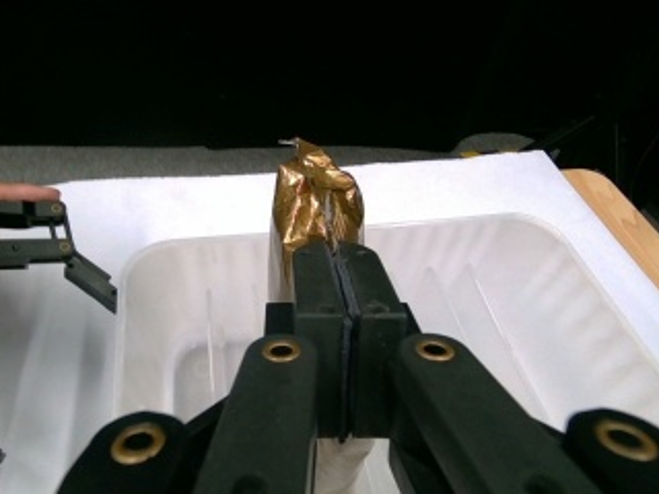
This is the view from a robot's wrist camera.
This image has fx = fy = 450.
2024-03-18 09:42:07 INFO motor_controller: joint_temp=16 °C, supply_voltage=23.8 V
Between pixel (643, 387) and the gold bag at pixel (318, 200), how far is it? 18.3 cm
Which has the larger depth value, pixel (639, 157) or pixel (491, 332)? pixel (639, 157)
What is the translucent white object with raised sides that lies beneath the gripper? It is a plastic bin.
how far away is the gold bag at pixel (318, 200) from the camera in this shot 13.1 cm
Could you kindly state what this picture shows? The picture shows a black robotic gripper grasping a shiny, crinkled package over a pale plastic container on a white surface.
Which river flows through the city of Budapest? The Danube flows through Budapest.
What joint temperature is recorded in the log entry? The recorded joint temperature is 16 °C.
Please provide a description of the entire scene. A black gripper with brass-coloured fittings at its joints holds a package with a shiny gold top above a translucent white plastic bin. The bin rests on a white surface, and part of another black mechanical device is visible at the left edge. The background is largely dark.
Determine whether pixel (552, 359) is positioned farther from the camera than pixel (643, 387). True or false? true
